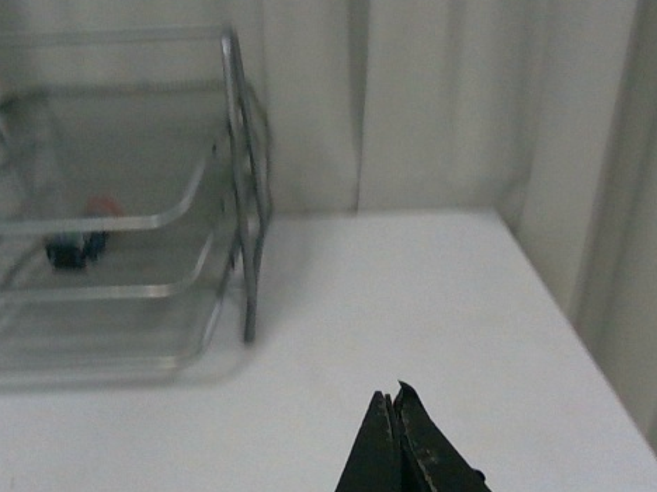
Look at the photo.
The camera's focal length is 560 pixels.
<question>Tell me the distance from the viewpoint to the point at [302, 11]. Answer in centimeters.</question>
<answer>61.8</answer>
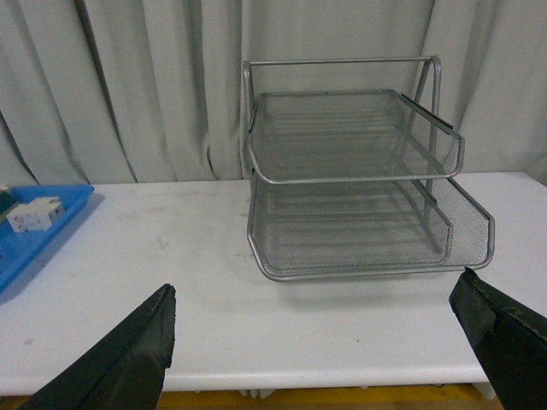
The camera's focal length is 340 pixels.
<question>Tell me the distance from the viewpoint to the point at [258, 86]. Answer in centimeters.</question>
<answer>65.4</answer>
